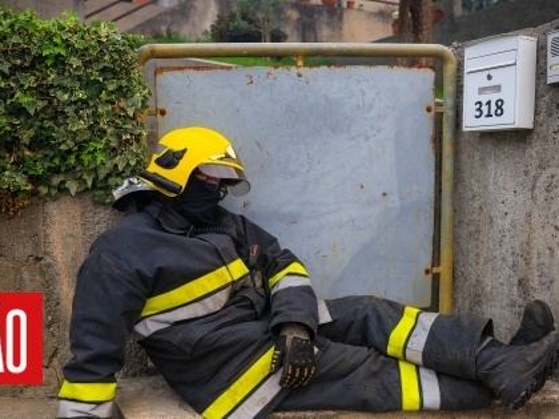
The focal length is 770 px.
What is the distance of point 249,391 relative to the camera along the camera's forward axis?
10.6ft

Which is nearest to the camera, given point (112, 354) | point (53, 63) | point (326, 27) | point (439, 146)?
point (112, 354)

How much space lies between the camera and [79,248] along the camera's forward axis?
3706 mm

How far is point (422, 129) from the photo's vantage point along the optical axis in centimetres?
422

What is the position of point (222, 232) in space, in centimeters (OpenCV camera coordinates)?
(-26, 10, 351)

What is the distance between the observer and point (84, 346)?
117 inches

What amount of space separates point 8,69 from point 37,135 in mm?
312

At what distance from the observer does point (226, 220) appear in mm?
3621

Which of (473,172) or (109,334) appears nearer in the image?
(109,334)

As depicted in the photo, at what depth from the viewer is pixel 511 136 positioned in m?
3.81

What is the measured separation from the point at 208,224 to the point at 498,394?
1449 mm

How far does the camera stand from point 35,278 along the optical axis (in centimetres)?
371

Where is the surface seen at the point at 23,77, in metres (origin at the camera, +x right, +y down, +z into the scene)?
(-1.15, -0.59, 3.48)

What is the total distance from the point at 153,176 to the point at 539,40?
6.19ft

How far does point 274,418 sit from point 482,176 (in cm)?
172

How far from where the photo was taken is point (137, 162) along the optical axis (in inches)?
145

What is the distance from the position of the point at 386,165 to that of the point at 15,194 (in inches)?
75.2

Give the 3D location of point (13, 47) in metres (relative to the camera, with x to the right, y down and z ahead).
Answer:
(-1.19, -0.73, 3.48)

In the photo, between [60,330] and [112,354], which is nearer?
[112,354]

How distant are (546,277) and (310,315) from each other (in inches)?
45.5

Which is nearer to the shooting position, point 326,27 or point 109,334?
point 109,334

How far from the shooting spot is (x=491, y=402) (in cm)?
335

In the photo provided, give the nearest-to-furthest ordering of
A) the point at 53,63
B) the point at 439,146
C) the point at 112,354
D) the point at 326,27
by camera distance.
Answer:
the point at 112,354, the point at 53,63, the point at 439,146, the point at 326,27
